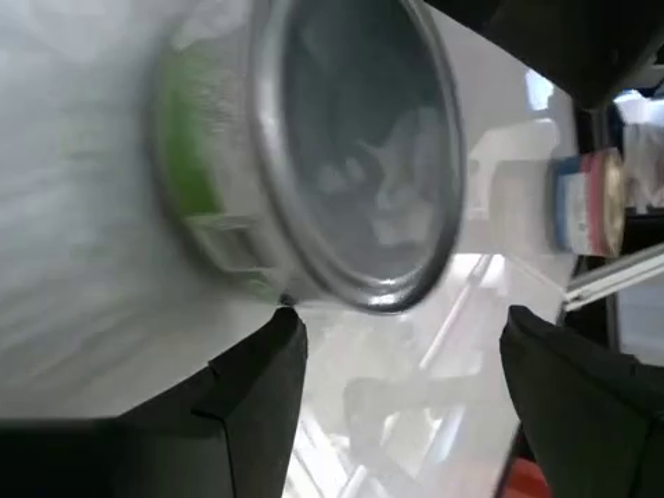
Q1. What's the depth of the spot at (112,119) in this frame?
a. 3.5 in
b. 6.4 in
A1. a. 3.5 in

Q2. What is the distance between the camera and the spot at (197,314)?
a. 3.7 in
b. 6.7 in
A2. a. 3.7 in

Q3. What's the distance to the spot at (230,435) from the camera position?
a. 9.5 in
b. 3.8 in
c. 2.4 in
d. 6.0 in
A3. c. 2.4 in

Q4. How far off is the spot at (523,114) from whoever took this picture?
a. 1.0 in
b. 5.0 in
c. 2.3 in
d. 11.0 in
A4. d. 11.0 in

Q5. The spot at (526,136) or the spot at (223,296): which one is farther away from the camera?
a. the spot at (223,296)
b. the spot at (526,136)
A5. b. the spot at (526,136)

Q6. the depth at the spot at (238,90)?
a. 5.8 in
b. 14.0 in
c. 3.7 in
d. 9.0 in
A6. c. 3.7 in

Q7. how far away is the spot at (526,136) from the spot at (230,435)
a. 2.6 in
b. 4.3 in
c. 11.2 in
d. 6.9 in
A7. c. 11.2 in

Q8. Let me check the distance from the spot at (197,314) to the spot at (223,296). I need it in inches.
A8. 0.5 in

